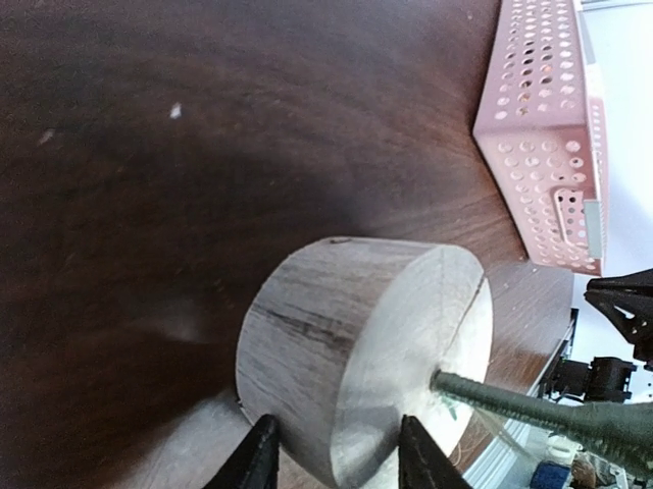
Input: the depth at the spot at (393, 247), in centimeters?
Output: about 10.1 centimeters
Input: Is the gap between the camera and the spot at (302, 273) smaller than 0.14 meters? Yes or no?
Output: yes
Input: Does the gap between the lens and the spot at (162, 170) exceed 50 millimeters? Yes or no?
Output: yes
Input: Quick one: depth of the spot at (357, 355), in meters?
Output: about 0.077 meters
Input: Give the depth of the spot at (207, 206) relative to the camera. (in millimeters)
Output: about 100 millimeters
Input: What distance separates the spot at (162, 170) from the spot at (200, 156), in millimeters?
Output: about 13 millimeters
